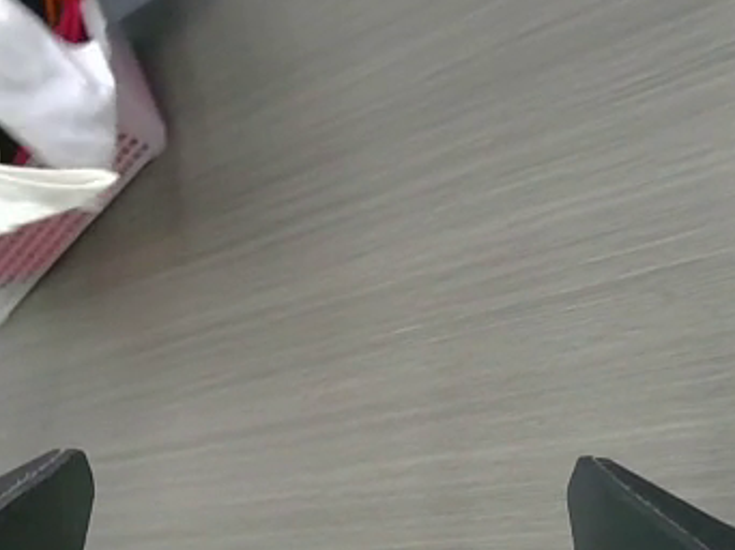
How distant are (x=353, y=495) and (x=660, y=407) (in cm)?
18.4

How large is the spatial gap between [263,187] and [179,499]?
0.24 metres

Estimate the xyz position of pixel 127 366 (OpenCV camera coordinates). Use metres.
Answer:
(-0.190, 0.073, 0.658)

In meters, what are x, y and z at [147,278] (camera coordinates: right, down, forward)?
(-0.180, 0.003, 0.684)

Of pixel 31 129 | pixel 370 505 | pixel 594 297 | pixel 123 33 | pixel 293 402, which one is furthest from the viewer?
pixel 123 33

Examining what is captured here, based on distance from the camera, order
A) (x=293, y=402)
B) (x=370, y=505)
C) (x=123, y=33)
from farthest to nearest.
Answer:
1. (x=123, y=33)
2. (x=293, y=402)
3. (x=370, y=505)

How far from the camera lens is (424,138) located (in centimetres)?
55.9

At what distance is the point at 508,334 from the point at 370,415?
0.10 metres

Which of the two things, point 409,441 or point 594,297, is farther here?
point 409,441

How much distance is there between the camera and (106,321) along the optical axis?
2.293 feet

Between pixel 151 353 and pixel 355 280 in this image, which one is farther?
pixel 151 353

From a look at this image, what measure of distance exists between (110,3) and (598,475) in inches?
33.43

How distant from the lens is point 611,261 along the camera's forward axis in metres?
0.45

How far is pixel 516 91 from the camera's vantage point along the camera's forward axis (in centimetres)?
52.8

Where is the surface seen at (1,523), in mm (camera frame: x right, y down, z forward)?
(-49, 33, 107)

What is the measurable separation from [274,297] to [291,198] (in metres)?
0.08

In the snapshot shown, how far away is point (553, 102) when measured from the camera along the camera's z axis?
0.51 m

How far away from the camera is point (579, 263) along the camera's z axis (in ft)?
1.50

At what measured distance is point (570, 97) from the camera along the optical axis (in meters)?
0.50

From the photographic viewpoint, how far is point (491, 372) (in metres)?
0.46

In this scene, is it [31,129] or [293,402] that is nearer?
[293,402]

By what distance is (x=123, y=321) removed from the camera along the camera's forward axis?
684 mm

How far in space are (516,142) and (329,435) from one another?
0.21 metres
